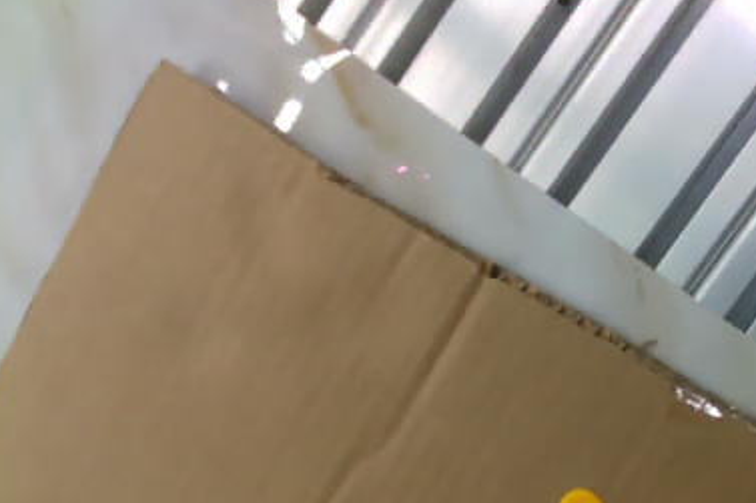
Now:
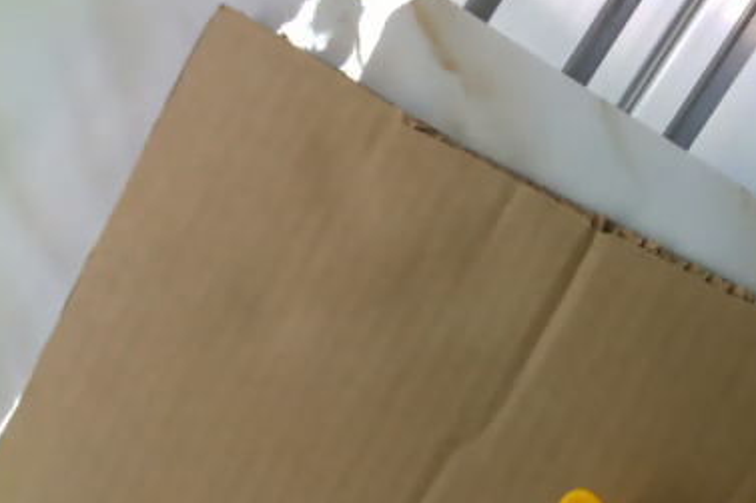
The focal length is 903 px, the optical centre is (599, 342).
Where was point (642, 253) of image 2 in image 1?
[524, 297]
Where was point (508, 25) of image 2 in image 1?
[413, 88]
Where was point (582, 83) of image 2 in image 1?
[478, 143]
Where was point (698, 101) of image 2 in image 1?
[578, 164]
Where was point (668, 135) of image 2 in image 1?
[551, 193]
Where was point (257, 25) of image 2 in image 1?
[194, 80]
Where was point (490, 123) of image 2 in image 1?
[396, 175]
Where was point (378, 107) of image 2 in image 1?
[296, 157]
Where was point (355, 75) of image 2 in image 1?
[285, 128]
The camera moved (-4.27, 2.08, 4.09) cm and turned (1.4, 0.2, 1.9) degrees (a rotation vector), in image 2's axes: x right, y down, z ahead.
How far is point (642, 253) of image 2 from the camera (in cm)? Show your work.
Match in image 1: (524, 297)
Lens distortion: small
Without the rotation = (524, 297) rotated by (-1.4, -0.2, -1.9) degrees = (520, 322)
Parallax in x = 520 - 642 = -122 px
Pixels from centre = 520 - 599 = -79 px
Depth = (focal length * move right - pixels from centre * move ahead) / parallax = (903 * (-4.27) - (-79) * 4.09) / (-122) = (-3855.81 - (-323.11)) / (-122) = -3532.7 / (-122) = 29.0 cm
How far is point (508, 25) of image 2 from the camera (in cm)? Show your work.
Match in image 1: (413, 88)
Lens distortion: small
Without the rotation = (413, 88) rotated by (-1.4, -0.2, -1.9) degrees = (403, 118)
Parallax in x = 403 - 508 = -105 px
Pixels from centre = 403 - 599 = -196 px
Depth = (focal length * move right - pixels from centre * move ahead) / parallax = (903 * (-4.27) - (-196) * 4.09) / (-105) = (-3855.81 - (-801.64)) / (-105) = -3054.17 / (-105) = 29.1 cm
